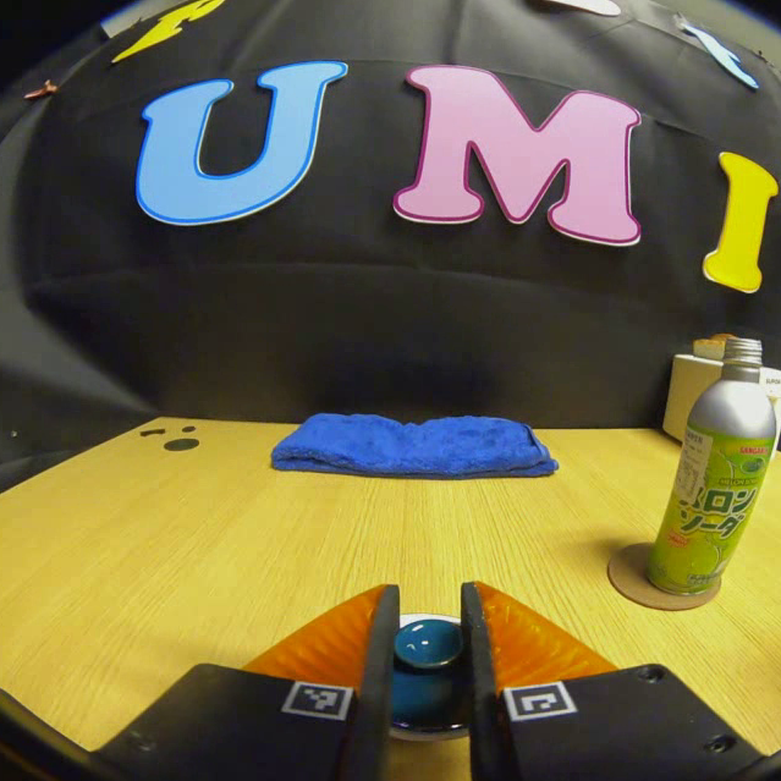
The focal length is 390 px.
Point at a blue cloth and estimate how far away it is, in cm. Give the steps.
Position in the image: (451, 447)
Edges: (279, 444), (547, 449)
Size in pixels = √((547 - 279)² + (449 - 444)²) = 268 px
Physical size ≈ 36.0 cm
Distance = focal length × physical size / size in pixels = 390 × 36.0 / 268 = 52.4 cm
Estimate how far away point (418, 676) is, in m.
0.092
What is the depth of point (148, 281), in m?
0.474
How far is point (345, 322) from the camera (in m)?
0.545
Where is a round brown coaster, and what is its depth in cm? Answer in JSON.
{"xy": [625, 570], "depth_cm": 24.9}
